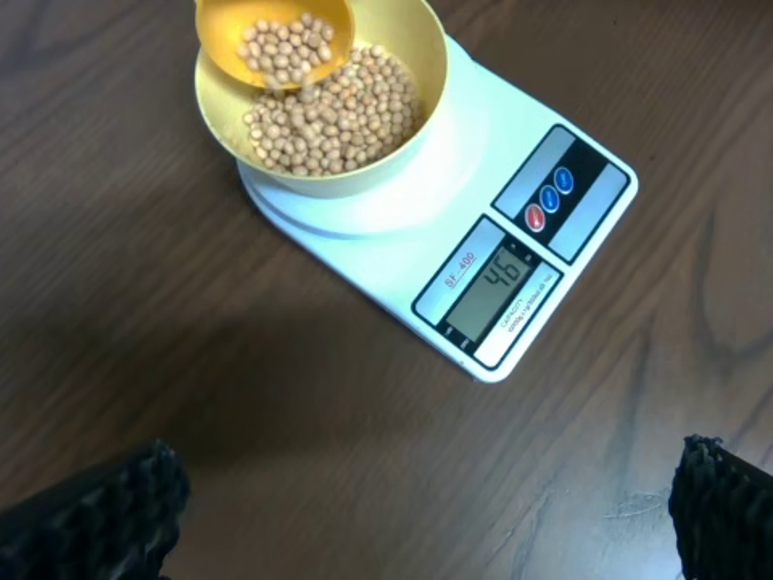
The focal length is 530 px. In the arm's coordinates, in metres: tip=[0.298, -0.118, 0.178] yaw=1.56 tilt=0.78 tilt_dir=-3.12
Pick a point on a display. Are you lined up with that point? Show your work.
Display: at (500, 279)
Spot straight below the gripper: (439, 469)
Error right in the image ≈ 0.031 m
Error up in the image ≈ 0.097 m
Image right, in the arm's axes = (cos(yaw), sin(yaw)) = (cos(1.56), sin(1.56)) = (0.011, 1.000)
Image up, in the arm's axes = (-sin(yaw), cos(yaw)) = (-1.000, 0.011)
Move = error right * image right + error up * image up = 0.031 * (0.011, 1.000) + 0.097 * (-1.000, 0.011) = (-0.097, 0.032) m
New position = tip + move = (0.298, -0.118) + (-0.097, 0.032) = (0.201, -0.086) m
Distance to move = sqrt((-0.097)^2 + 0.032^2) = 0.102 m
Lined up (within 0.02 m)? 0.102 >= 0.02, so no
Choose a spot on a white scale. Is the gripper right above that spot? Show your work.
White scale: at (464, 242)
Spot straight below the gripper: (439, 469)
Error right in the image ≈ 0.012 m
Error up in the image ≈ 0.116 m
Image right, in the arm's axes = (cos(yaw), sin(yaw)) = (cos(1.56), sin(1.56)) = (0.011, 1.000)
Image up, in the arm's axes = (-sin(yaw), cos(yaw)) = (-1.000, 0.011)
Move = error right * image right + error up * image up = 0.012 * (0.011, 1.000) + 0.116 * (-1.000, 0.011) = (-0.116, 0.013) m
New position = tip + move = (0.298, -0.118) + (-0.116, 0.013) = (0.182, -0.105) m
Distance to move = sqrt((-0.116)^2 + 0.013^2) = 0.117 m
Lined up (within 0.02 m)? 0.117 >= 0.02, so no
